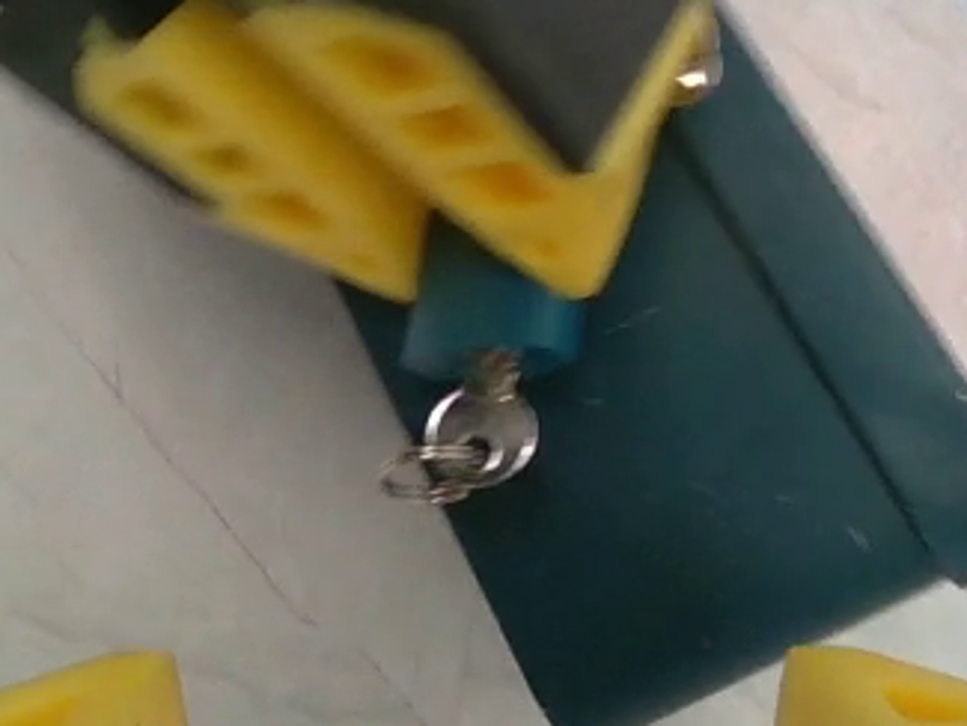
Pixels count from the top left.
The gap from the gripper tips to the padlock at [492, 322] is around 0.070 metres.
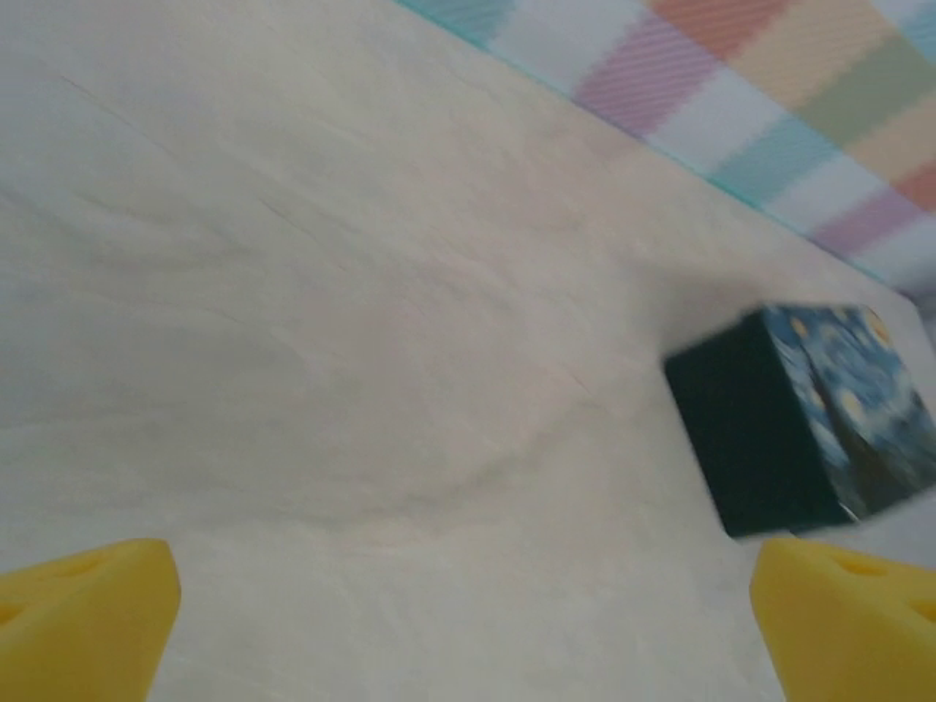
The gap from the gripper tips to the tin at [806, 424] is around 0.281 metres.
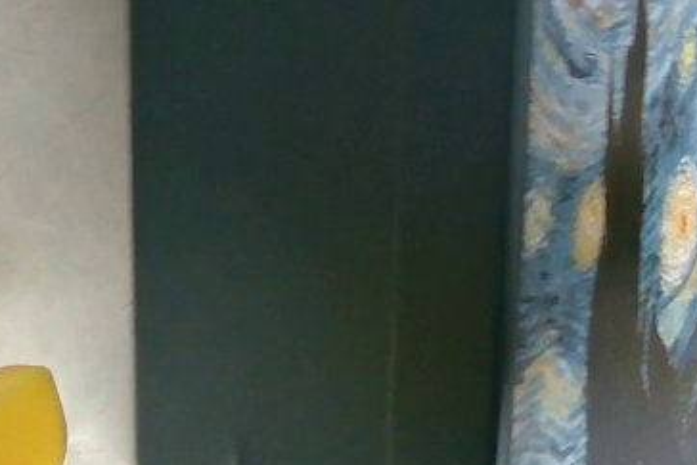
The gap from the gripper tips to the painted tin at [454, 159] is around 0.033 metres.
